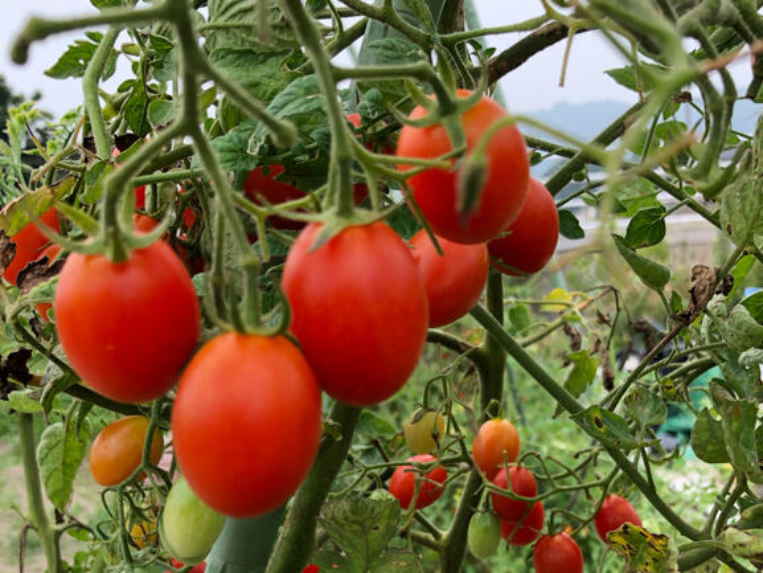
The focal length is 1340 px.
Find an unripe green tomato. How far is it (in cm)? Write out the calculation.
Position in the image: (188, 524)
Opposite edges: (180, 478), (196, 563)
Size in pixels = √((196 − 180)² + (563 − 478)²) = 86 px
Physical size ≈ 3.1 cm
Depth = focal length × physical size / size in pixels = 1340 × 3.1 / 86 = 48.3 cm
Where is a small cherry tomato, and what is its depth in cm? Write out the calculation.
Position in the image: (127, 322)
Opposite edges: (102, 254), (144, 400)
Size in pixels = √((144 − 102)² + (400 − 254)²) = 152 px
Physical size ≈ 3.9 cm
Depth = focal length × physical size / size in pixels = 1340 × 3.9 / 152 = 34.4 cm
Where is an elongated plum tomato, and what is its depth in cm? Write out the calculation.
Position in the image: (357, 310)
Opposite edges: (340, 233), (377, 402)
Size in pixels = √((377 − 340)² + (402 − 233)²) = 173 px
Physical size ≈ 4.5 cm
Depth = focal length × physical size / size in pixels = 1340 × 4.5 / 173 = 34.9 cm
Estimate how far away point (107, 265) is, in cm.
34.6
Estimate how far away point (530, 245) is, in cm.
43.8
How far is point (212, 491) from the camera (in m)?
0.344
